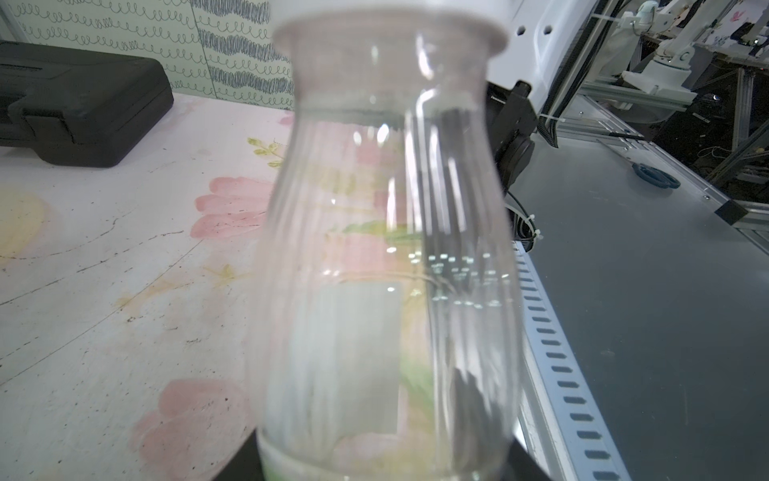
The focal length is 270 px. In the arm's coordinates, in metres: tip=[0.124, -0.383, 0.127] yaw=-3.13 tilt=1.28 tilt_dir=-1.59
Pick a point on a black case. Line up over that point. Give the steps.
Black case: pixel (84, 102)
Where the gripper would land: (363, 456)
Offset right in the picture ≈ -0.319 m
Offset up in the picture ≈ 0.271 m
Picture right, in the arm's axes = (cos(yaw), sin(yaw)) = (cos(-3.13), sin(-3.13)) = (-1.000, -0.012)
Picture up, in the arm's axes = (-sin(yaw), cos(yaw)) = (0.012, -1.000)
Move = offset right × picture right + offset up × picture up = -0.319 × (-1.000, -0.012) + 0.271 × (0.012, -1.000) = (0.322, -0.267) m
Target = tip + move = (0.124, -0.383) + (0.322, -0.267) = (0.446, -0.650) m
Length of the move = √(0.322² + (-0.267)²) = 0.418 m
Lined up before the move (within 0.02 m)? 0.418 ≥ 0.02, so no
